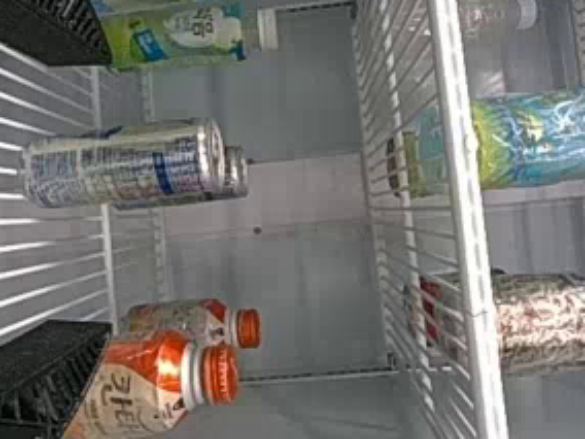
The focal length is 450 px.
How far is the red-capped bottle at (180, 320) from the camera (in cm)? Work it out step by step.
Physical span: about 13.1 cm
Opposite edges: (127, 317), (260, 325)
Span in the image = sqrt((260 - 127)^2 + (325 - 317)^2) = 133 px
Depth = focal length * physical span / span in the image = 450 * 13.1 / 133 = 44.3 cm
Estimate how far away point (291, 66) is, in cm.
59.4
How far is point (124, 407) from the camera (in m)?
0.280
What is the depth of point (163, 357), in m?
0.292
